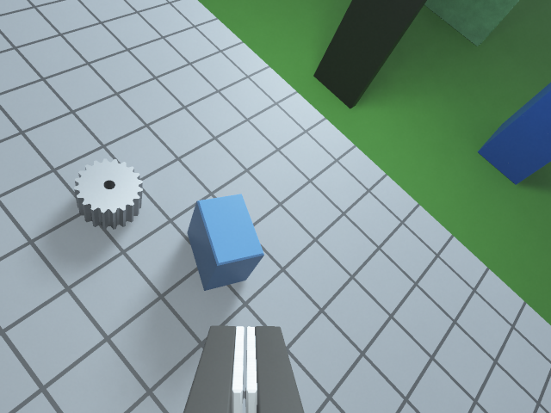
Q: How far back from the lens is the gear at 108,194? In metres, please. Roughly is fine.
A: 0.24 metres
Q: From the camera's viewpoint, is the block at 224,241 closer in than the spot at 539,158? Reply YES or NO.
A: YES
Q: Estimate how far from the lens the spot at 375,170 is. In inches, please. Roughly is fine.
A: 14 inches
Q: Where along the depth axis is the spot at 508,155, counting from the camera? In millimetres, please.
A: 1765 millimetres
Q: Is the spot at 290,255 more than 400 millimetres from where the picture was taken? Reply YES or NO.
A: NO
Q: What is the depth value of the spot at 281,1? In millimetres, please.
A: 1985 millimetres
